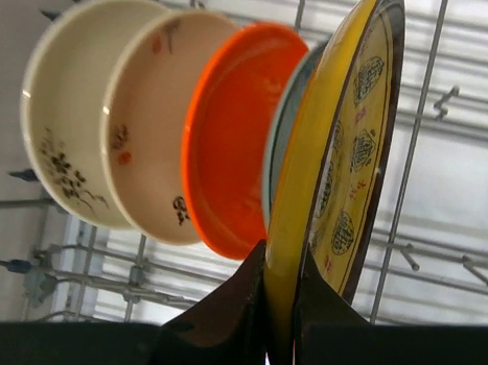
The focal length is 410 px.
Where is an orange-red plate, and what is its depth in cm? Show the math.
Location: (232, 146)
Opposite edges: (209, 247), (260, 22)
Size in pixels = √((260 − 209)² + (247 − 22)²) = 231 px
True size ≈ 13.0 cm
Distance from the camera = focal length × true size / size in pixels = 410 × 13.0 / 231 = 23.1 cm
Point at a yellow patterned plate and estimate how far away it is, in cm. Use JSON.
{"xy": [357, 146], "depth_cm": 20.6}
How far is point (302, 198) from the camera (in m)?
0.098
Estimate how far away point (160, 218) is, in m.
0.261
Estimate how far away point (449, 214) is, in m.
0.346
